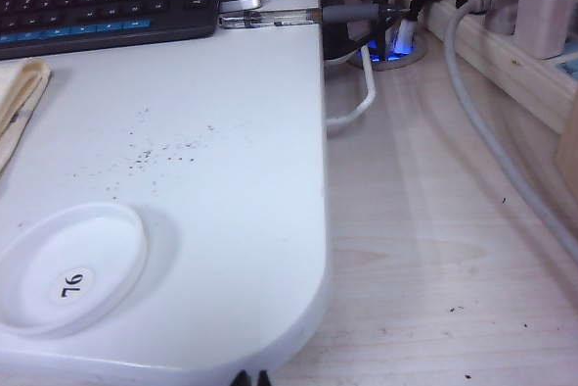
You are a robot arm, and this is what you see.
If horizontal pixel positions are counted from the image's right edge, is the power strip at (538, 79)'s value larger or smaller than the gripper's?
A) larger B) smaller
B
Would shifting the gripper slightly rightward, as seen by the camera, bring it nearer to the power strip at (538, 79)?
A) no B) yes
B
